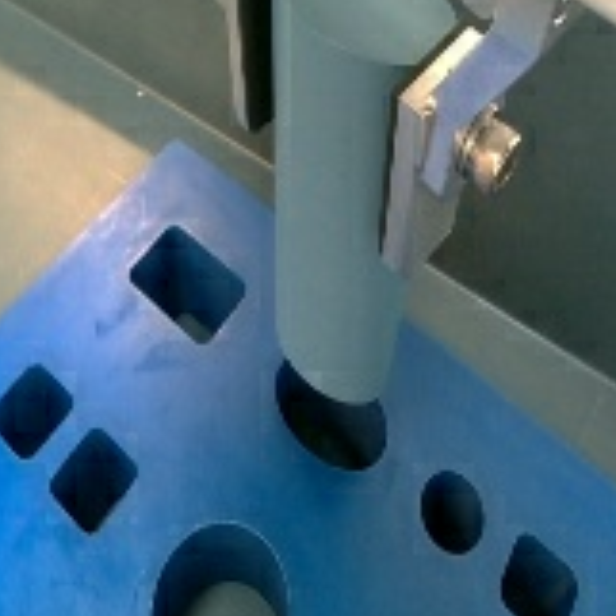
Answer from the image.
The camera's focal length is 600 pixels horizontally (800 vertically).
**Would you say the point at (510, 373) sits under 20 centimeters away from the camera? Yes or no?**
No

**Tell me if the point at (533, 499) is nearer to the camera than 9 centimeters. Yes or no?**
No

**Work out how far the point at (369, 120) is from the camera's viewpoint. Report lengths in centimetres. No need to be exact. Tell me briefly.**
Maybe 12 centimeters.

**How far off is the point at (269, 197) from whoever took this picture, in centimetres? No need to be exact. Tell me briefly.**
Its depth is about 33 centimeters.

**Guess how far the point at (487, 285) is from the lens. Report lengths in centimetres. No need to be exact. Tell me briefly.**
Depth: 31 centimeters.

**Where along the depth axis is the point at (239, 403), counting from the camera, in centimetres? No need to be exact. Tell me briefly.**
Depth: 22 centimeters.

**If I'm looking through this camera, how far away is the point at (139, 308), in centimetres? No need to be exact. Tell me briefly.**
Estimated at 24 centimeters.

